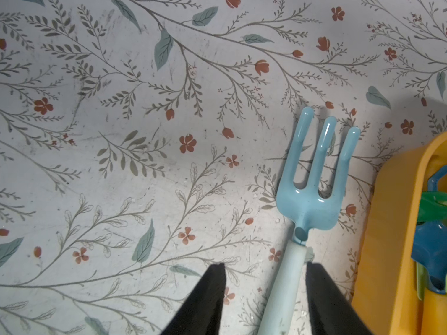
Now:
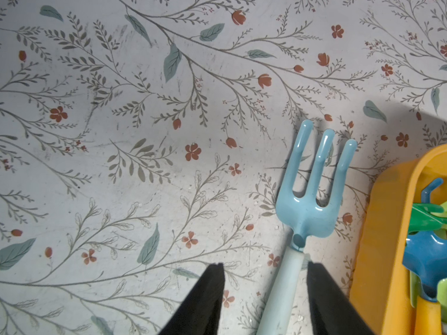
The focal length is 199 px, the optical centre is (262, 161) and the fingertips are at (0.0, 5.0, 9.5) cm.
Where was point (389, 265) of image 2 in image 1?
[397, 257]
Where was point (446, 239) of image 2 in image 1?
out of view
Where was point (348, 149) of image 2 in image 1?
[351, 137]
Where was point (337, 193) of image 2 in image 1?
[340, 184]
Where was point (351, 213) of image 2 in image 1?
[354, 204]
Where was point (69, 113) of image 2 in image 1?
[55, 105]
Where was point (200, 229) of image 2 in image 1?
[197, 224]
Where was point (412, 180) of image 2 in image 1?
[420, 167]
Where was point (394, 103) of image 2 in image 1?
[398, 89]
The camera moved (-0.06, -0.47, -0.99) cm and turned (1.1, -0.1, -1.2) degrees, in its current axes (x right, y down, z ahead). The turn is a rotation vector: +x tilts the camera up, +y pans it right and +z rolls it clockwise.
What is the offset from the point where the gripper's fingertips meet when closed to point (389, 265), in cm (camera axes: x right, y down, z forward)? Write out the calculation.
In image 1: (397, 257)
Lens distortion: small
With the camera's turn undone = (397, 257) rotated by (-1.1, 0.1, 1.2) degrees = (397, 265)
Disparity in x = 397 - 389 = 8 px, too small to triangulate
Estimated depth ~ 15.5 cm
Right of the camera ~ 9.9 cm
Down from the camera ~ 7.6 cm
Offset = (right, down, depth) - fingertips = (9.9, 7.6, 15.5) - (0.0, 5.0, 9.5) = (9.9, 2.6, 6.0) cm
Between the fingers? no
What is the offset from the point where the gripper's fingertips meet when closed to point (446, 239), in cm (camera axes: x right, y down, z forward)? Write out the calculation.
In image 1: out of view, so can't triangulate
Estimated depth ~ 20.7 cm
Right of the camera ~ 19.1 cm
Down from the camera ~ 7.6 cm
Offset = (right, down, depth) - fingertips = (19.1, 7.6, 20.7) - (0.0, 5.0, 9.5) = (19.1, 2.6, 11.2) cm
Between the fingers? no
